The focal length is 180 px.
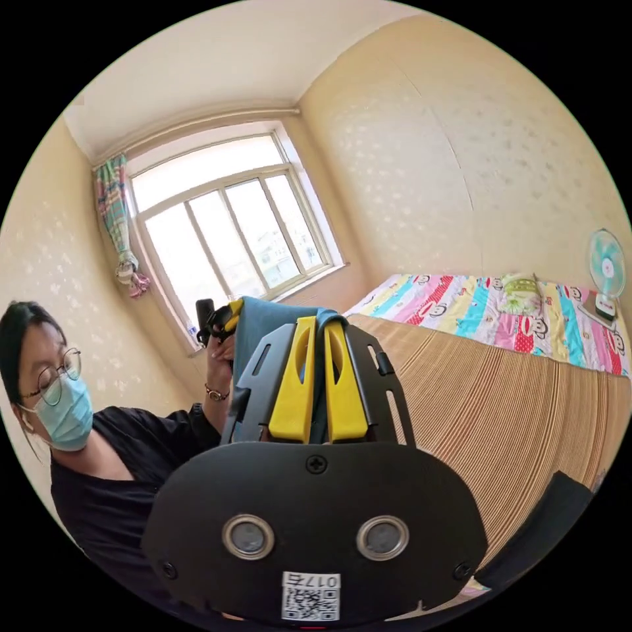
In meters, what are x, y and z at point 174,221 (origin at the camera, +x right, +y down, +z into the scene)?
(-1.421, -1.034, 1.362)

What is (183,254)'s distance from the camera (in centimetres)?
147.3

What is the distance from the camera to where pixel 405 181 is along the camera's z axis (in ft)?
4.267

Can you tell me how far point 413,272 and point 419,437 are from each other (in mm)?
1772

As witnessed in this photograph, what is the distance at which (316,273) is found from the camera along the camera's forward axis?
216.7 centimetres

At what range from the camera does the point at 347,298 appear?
2261 millimetres

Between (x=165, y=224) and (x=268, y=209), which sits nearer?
(x=165, y=224)

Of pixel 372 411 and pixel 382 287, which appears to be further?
pixel 382 287

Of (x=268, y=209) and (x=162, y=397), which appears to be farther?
(x=268, y=209)

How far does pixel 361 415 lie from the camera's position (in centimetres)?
6.4

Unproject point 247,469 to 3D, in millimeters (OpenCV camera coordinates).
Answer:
(-20, 43, 42)

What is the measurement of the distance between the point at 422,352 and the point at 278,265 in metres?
1.708

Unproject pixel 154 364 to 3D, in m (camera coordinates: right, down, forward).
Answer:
(-1.387, 0.349, 1.207)

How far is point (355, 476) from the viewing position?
0.041 meters

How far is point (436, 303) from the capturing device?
1214 millimetres

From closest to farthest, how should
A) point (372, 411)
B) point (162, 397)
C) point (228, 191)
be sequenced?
point (372, 411)
point (162, 397)
point (228, 191)

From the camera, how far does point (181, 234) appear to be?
1.430 metres

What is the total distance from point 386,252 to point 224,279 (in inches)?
72.06

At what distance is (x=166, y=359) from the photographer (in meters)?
1.387

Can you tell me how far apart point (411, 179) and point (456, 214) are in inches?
20.45

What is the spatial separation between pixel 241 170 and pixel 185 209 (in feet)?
2.628

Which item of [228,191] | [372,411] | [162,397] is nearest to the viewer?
[372,411]

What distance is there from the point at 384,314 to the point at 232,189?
2.065 metres
